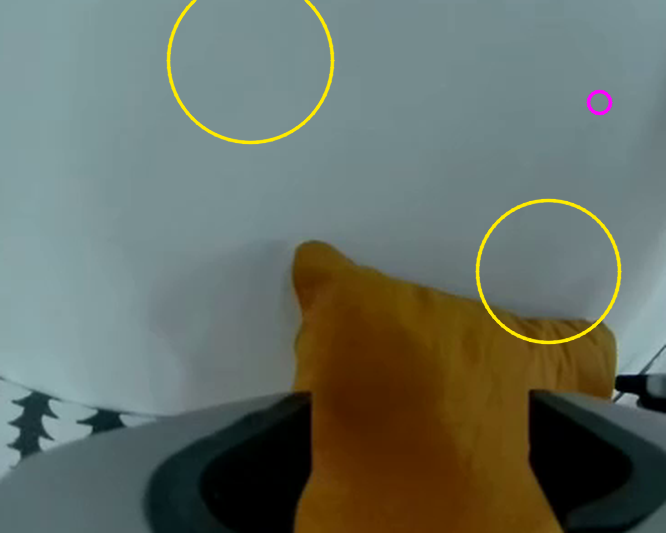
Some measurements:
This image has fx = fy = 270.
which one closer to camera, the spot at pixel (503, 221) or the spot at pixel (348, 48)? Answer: spot at pixel (348, 48)
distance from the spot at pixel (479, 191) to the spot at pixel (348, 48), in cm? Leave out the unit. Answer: 10.2
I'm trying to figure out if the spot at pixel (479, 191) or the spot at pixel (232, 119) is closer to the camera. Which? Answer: spot at pixel (232, 119)
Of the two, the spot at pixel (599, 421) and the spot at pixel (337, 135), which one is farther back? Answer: spot at pixel (337, 135)
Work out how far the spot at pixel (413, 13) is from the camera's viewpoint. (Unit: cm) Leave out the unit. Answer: 8.8
